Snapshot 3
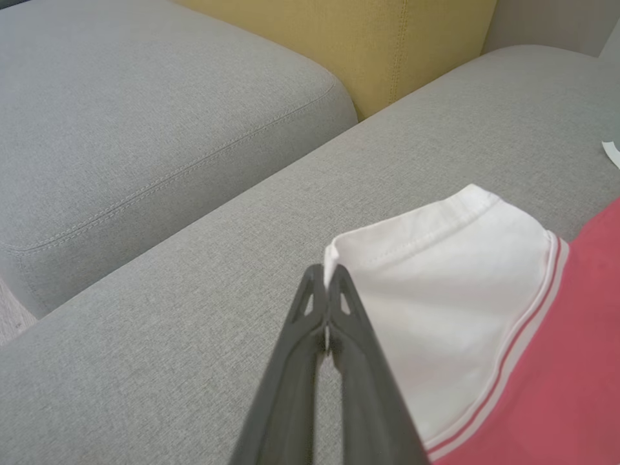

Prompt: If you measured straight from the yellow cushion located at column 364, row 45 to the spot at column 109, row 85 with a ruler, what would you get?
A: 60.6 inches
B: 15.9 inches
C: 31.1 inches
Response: B

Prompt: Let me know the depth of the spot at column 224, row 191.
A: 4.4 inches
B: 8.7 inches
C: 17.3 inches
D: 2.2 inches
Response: C

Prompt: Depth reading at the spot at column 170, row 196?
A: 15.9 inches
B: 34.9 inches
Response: A

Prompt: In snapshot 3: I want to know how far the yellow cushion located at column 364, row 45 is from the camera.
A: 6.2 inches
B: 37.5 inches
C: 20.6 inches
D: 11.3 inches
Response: C

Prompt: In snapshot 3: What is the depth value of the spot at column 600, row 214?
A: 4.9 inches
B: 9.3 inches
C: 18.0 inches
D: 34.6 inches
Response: B

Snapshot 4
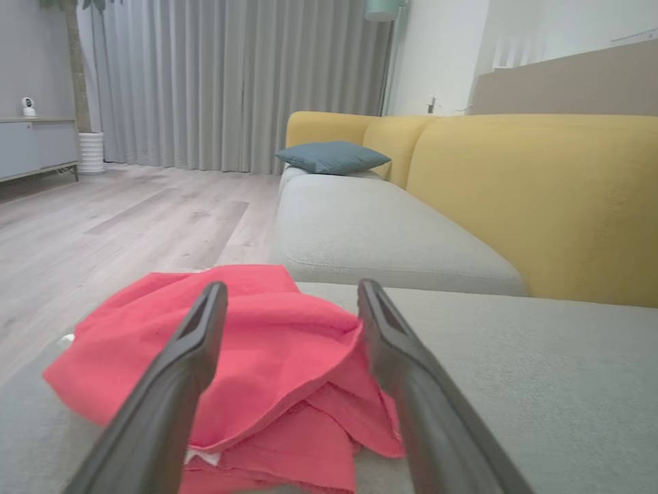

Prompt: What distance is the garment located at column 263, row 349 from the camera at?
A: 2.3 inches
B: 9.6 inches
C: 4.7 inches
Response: B

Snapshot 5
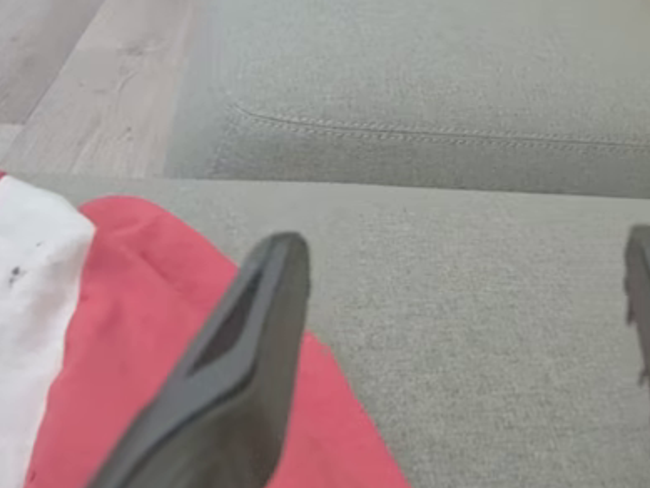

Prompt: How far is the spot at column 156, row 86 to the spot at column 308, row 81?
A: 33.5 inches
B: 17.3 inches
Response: A

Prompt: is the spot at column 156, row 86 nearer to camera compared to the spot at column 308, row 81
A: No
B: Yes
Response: A

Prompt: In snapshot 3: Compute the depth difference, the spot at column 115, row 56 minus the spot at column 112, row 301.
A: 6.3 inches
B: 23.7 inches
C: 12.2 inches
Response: C

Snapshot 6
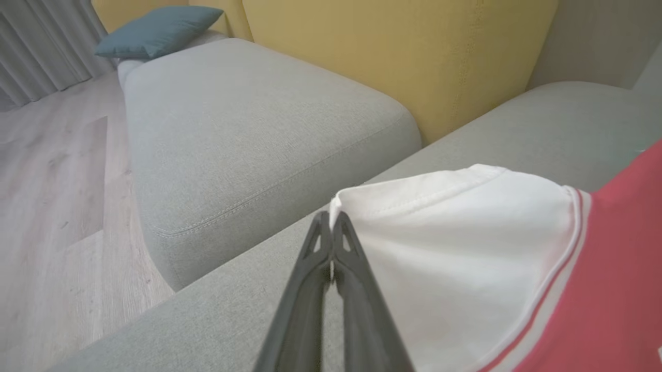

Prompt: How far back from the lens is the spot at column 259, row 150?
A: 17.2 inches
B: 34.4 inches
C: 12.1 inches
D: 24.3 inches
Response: A

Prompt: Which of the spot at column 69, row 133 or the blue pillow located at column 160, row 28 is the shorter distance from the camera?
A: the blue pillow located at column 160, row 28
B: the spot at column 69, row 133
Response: A

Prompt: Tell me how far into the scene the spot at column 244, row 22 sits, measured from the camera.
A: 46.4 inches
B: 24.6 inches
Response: A

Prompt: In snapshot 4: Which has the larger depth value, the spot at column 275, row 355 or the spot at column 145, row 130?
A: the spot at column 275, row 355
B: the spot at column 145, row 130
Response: B

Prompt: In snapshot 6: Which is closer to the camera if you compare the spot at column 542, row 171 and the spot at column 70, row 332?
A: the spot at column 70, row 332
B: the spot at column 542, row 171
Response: B

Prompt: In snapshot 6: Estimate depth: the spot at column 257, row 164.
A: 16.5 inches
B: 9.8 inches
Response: A

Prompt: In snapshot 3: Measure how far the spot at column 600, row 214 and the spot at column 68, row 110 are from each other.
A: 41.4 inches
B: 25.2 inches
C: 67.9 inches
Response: B

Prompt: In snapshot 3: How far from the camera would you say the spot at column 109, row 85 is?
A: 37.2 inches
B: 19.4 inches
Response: B

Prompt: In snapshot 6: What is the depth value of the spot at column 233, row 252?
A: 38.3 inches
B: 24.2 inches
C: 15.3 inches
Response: C

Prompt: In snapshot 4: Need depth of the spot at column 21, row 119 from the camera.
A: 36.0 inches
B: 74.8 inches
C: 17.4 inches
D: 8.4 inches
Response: B

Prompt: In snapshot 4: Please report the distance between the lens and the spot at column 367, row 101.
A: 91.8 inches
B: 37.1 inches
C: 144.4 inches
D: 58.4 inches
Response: C

